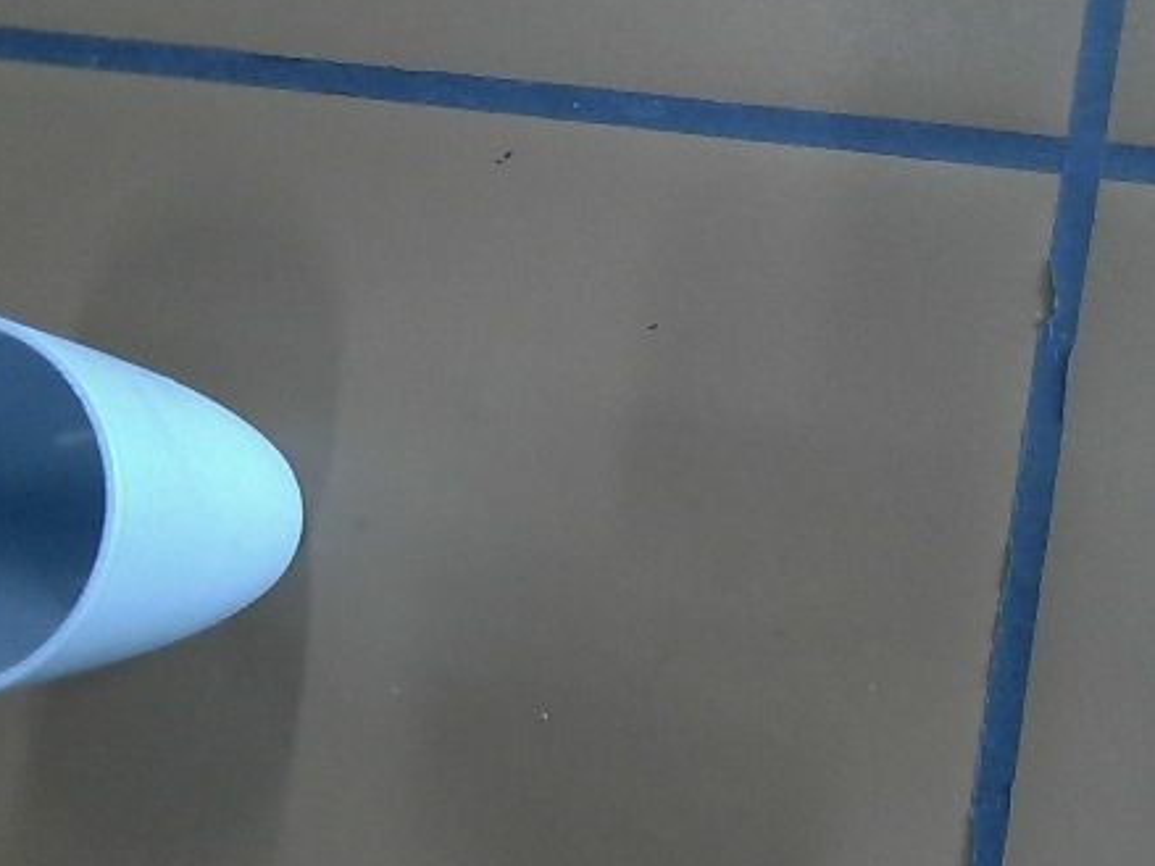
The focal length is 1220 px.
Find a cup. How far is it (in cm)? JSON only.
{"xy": [53, 572], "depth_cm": 31.7}
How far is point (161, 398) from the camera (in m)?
0.27
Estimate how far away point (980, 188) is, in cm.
32.8
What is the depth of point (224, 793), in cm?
34.2
